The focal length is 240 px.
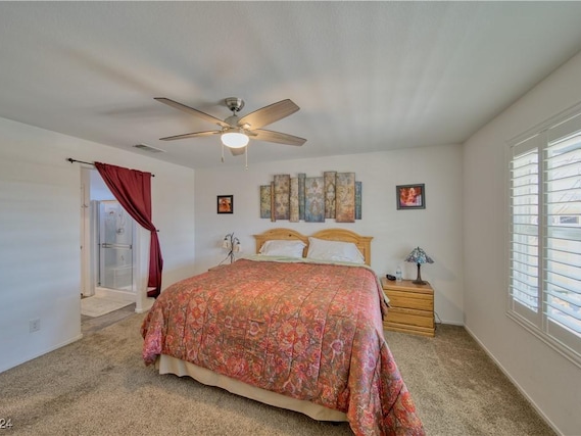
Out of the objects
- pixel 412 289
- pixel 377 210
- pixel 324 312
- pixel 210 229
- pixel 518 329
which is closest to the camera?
pixel 324 312

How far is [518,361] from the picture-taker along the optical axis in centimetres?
200

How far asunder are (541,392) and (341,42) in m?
2.66

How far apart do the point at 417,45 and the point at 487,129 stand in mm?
1764

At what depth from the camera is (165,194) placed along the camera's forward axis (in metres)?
4.00

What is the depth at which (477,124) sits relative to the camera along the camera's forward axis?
254 centimetres

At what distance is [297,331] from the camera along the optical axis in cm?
162

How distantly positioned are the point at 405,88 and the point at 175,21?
1571mm

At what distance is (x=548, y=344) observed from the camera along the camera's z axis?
5.46ft

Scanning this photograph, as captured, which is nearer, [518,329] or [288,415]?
[288,415]

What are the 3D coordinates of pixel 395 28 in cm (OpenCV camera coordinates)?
(52, -95, 122)

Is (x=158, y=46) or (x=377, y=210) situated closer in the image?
(x=158, y=46)

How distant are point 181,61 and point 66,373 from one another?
2.82 m

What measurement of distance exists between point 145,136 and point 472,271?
4.17 metres

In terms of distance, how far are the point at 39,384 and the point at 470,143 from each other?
4976 mm

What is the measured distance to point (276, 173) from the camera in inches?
161

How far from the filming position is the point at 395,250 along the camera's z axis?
347 centimetres

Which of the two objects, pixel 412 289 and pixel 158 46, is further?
pixel 412 289

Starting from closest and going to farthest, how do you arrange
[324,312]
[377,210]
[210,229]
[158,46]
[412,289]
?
[158,46]
[324,312]
[412,289]
[377,210]
[210,229]

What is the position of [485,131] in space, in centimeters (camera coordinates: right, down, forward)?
(202, -90, 257)

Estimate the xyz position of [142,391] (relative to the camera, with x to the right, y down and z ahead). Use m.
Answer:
(-1.20, 1.40, 1.88)

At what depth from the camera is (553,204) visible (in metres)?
1.63

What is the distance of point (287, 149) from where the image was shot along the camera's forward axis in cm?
335
